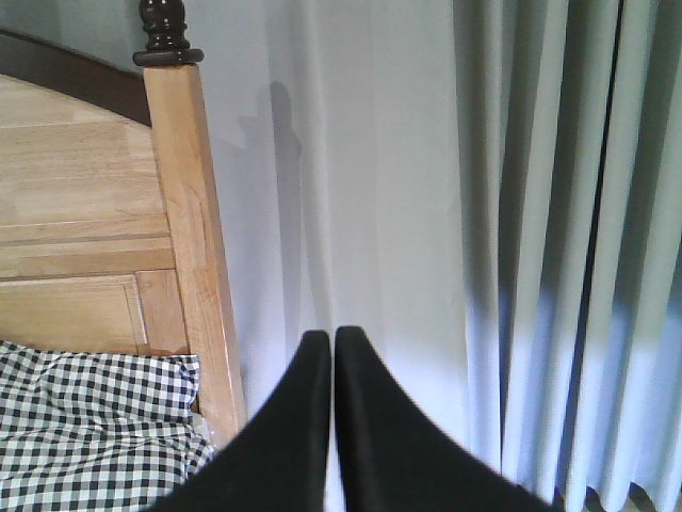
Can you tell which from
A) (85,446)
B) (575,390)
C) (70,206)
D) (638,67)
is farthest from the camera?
(575,390)

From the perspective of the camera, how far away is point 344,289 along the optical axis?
0.867m

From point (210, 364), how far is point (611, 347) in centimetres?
78.9

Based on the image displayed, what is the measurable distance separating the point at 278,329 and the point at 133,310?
0.250 m

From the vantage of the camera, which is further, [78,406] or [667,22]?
[667,22]

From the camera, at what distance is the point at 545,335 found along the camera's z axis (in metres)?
1.067

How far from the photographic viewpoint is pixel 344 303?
2.852ft

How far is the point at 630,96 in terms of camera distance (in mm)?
882

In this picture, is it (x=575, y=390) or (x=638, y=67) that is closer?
(x=638, y=67)

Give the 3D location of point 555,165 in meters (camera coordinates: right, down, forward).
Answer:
(0.413, -0.124, 0.975)

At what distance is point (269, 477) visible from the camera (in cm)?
6.5

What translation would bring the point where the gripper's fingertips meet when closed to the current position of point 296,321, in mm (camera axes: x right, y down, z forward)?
(-59, 126, 817)

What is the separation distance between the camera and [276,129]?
2.868 feet

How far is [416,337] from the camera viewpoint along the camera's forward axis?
0.920m

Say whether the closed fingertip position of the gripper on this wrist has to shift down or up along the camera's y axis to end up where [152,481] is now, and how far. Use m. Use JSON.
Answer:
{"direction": "down", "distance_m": 0.278}

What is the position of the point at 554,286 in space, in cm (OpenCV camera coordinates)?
(43.4, 10.2, 103.2)

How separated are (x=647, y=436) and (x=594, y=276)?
459 millimetres

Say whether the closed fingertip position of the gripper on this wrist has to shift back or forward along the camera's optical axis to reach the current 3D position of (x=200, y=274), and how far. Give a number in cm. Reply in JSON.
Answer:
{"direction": "forward", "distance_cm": 66.8}

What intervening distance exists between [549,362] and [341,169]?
60.5 cm

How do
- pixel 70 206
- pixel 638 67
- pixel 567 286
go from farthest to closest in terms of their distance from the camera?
pixel 567 286, pixel 638 67, pixel 70 206

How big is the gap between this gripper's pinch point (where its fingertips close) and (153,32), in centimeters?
68.3

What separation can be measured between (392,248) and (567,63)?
0.435 metres

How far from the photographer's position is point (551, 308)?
1048 mm

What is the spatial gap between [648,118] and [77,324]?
3.370 ft

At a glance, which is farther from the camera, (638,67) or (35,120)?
(638,67)

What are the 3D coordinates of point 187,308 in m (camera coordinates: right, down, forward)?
(-0.217, 0.114, 0.808)

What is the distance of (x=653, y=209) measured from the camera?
96.3 cm
